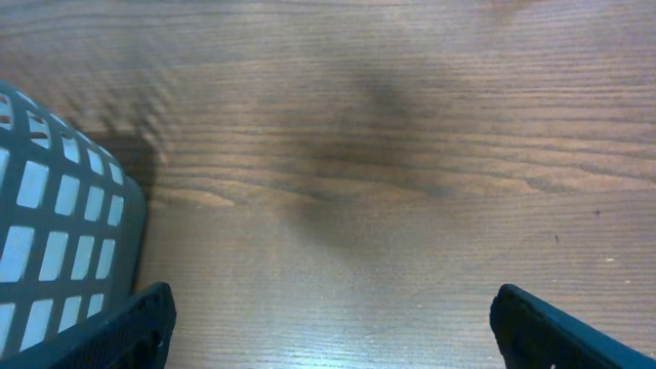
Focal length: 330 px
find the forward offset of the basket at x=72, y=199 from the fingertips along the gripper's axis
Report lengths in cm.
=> Something like 9.7 centimeters.
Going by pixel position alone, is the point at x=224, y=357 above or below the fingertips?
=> The point at x=224, y=357 appears below the fingertips in the frame.
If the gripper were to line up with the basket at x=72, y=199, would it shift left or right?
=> Left!
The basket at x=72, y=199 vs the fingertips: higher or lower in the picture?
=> The basket at x=72, y=199 is higher in the picture.
